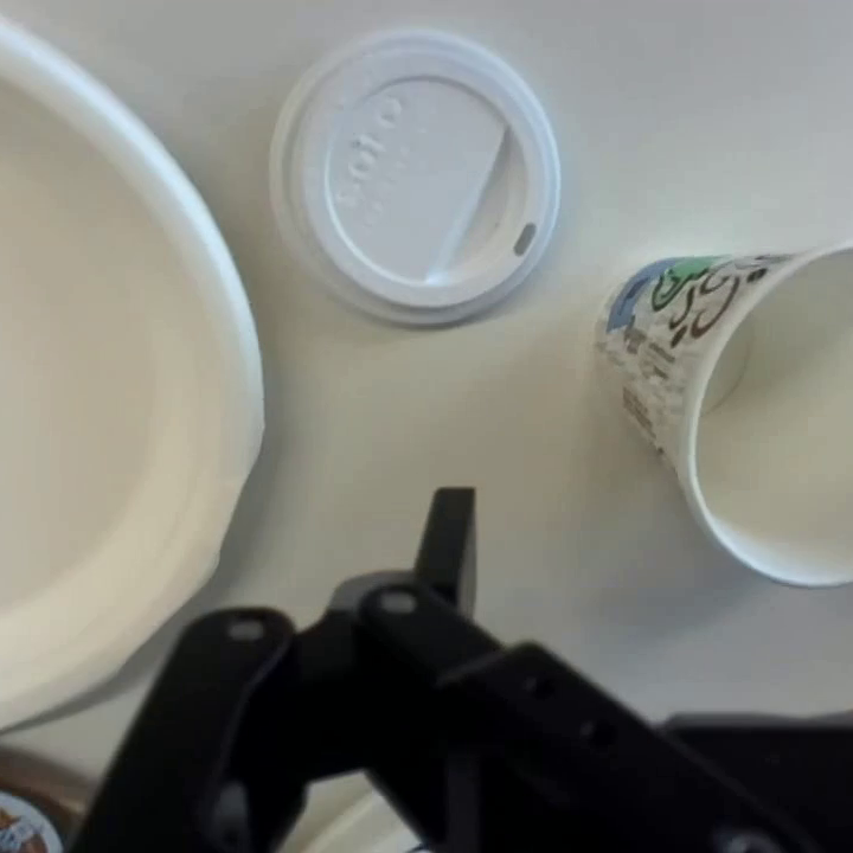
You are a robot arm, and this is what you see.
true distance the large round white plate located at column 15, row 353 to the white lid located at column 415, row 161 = 13.4 cm
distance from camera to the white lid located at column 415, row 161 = 26.2 cm
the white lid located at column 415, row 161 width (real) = 8.9 cm
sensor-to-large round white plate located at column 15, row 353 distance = 26.3 cm
